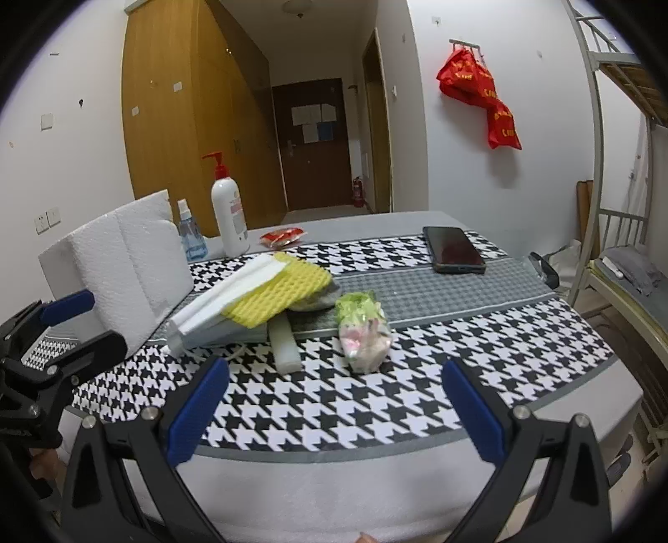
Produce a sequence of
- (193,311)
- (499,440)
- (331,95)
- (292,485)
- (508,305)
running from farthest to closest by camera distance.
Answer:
(331,95) > (508,305) > (193,311) > (292,485) > (499,440)

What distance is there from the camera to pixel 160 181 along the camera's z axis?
1261mm

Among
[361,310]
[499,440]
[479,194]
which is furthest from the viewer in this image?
[479,194]

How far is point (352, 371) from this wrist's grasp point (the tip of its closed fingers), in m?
0.08

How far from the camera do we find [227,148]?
5.300 ft

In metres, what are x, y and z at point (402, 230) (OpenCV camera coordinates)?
(0.133, -0.106, 0.481)

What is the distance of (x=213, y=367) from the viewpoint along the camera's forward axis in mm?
96

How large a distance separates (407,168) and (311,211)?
2.38 m

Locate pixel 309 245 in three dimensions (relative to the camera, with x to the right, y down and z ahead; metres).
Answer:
(-0.046, -0.069, 0.453)

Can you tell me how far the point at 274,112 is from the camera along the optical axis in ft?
10.28

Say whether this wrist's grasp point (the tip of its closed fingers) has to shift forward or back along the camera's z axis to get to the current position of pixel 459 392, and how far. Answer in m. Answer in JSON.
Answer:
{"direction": "back", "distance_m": 0.041}

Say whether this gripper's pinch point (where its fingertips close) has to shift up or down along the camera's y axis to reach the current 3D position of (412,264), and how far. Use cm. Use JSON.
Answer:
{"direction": "up", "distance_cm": 6.5}

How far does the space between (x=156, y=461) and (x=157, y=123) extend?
5.910ft

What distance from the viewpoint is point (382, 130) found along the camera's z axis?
2.37 m

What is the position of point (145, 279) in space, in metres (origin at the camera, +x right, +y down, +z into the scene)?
(-0.237, -0.007, 0.257)

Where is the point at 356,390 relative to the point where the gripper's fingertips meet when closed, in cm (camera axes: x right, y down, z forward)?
(1.6, 4.6, 5.6)

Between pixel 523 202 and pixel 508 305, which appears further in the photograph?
pixel 523 202

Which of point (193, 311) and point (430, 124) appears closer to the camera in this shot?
point (193, 311)

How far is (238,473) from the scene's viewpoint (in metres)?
0.13

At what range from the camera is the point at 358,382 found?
192 mm

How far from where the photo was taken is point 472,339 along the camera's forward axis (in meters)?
0.21

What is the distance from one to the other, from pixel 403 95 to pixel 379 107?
1.17 m

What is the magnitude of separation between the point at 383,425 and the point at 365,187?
3552 millimetres

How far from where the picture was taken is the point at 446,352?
20.6 centimetres

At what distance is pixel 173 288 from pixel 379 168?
2.74 m

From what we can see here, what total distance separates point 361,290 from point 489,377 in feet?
0.59

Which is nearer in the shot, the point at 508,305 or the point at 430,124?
the point at 508,305
